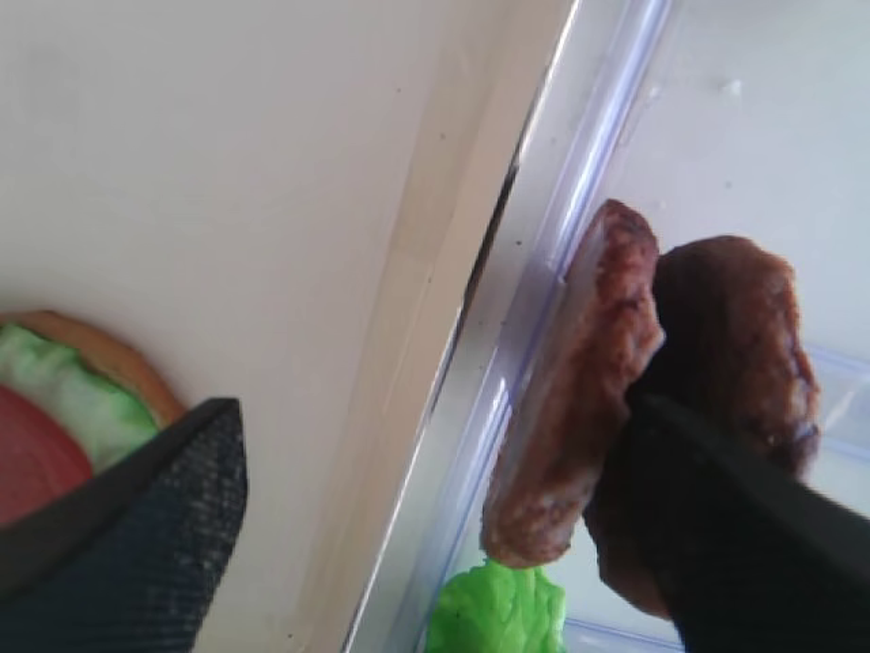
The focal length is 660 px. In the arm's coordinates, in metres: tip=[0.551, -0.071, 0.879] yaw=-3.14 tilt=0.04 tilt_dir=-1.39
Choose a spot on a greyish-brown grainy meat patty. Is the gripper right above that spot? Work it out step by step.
Greyish-brown grainy meat patty: pixel (732, 361)
Going straight down, the gripper lands at: (437, 290)
Gap right in the picture ≈ 0.058 m
Gap up in the picture ≈ 0.012 m (measured in the arm's xy plane; from this camera angle, the point appears below the landing spot)
Picture right, in the arm's axes = (cos(yaw), sin(yaw)) = (cos(-3.14), sin(-3.14)) = (-1.000, -0.002)
Picture up, in the arm's axes = (-sin(yaw), cos(yaw)) = (0.002, -1.000)
Move = gap right · picture right + gap up · picture up = 0.058 · (-1.000, -0.002) + 0.012 · (0.002, -1.000) = (-0.058, -0.012) m
Target = tip + move = (0.551, -0.071) + (-0.058, -0.012) = (0.493, -0.083) m
Distance to move = √((-0.058)² + (-0.012)²) = 0.059 m
Lined up (within 0.02 m)? 0.059 ≥ 0.02, so no
